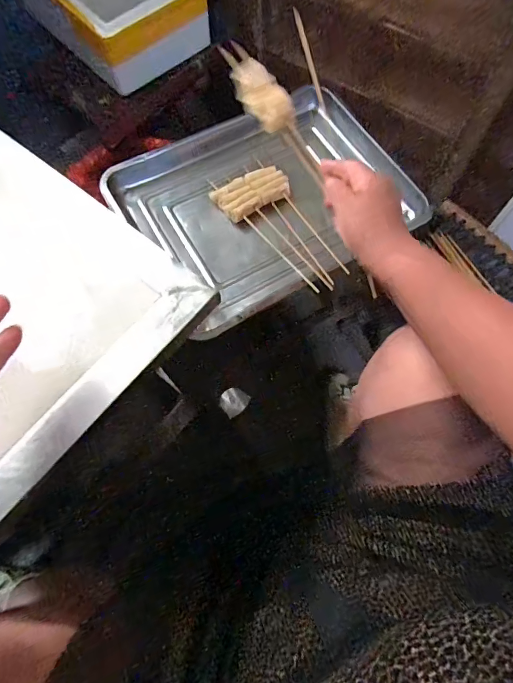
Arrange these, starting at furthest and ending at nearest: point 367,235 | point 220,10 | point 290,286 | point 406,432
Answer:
point 220,10 → point 290,286 → point 406,432 → point 367,235

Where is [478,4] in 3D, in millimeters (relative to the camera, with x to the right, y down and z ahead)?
(343, -522, 626)

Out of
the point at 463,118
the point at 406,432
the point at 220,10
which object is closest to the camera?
the point at 406,432

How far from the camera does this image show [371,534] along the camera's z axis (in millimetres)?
403

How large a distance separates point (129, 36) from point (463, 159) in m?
0.670

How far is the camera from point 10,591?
58.3 cm

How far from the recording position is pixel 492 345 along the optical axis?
12.07 inches

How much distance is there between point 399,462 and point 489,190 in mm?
622

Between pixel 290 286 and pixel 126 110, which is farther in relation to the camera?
pixel 126 110

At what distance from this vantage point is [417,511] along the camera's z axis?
0.392 meters

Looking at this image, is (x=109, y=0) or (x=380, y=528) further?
(x=109, y=0)

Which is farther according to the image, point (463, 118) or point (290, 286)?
point (463, 118)

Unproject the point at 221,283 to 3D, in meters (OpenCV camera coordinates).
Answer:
(-0.053, -0.088, 0.615)

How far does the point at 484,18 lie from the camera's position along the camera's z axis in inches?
24.84

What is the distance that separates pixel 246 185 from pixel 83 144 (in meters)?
0.356

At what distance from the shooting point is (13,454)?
0.337 m

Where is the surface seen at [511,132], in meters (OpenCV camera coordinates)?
(0.435, -0.356, 0.691)

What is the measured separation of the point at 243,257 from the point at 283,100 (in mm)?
240

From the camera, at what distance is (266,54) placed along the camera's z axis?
0.848 m

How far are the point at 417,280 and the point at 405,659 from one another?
0.886ft

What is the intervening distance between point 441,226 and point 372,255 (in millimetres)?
417

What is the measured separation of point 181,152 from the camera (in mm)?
680

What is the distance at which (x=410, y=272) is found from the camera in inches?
14.08
